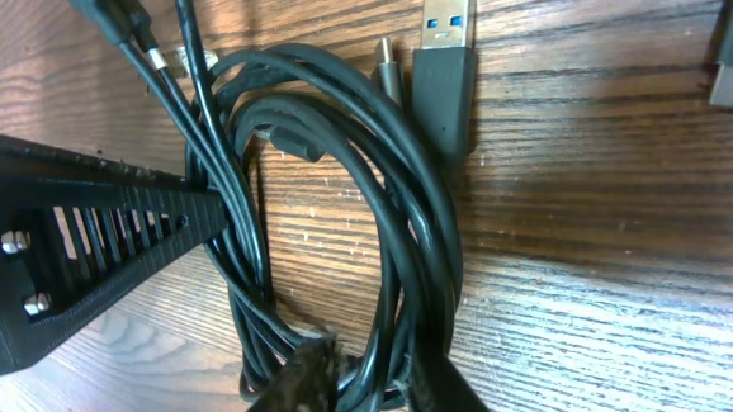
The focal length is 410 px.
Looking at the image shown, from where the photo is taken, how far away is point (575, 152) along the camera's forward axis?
0.308ft

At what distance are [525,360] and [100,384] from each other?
0.349 meters

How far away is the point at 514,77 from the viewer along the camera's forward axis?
0.317ft

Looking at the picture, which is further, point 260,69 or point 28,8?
point 28,8

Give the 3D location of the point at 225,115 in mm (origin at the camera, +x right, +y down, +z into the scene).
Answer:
(-48, -31, 141)

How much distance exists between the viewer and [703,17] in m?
0.075

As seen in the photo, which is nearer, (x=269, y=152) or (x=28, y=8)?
(x=269, y=152)

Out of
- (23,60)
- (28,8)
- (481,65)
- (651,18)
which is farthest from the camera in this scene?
(23,60)

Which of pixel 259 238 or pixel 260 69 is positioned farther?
pixel 259 238

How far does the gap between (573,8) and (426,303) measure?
73mm

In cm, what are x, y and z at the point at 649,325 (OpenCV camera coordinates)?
(6.7, 2.8, 9.5)

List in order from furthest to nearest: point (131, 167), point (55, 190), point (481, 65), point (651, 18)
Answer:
1. point (131, 167)
2. point (55, 190)
3. point (481, 65)
4. point (651, 18)

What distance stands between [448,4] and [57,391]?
50.0cm

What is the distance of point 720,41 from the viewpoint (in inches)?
2.89

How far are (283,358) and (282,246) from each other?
44 mm

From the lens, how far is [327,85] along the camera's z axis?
10.6 cm

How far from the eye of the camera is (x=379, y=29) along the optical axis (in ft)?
0.368

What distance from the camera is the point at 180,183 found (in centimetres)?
15.5

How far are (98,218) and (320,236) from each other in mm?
72

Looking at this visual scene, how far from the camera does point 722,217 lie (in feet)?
0.268

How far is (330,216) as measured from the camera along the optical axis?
0.142m

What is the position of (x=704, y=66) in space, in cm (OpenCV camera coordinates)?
(6.5, -2.7, 7.7)

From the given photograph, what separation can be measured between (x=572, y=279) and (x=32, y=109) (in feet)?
1.008
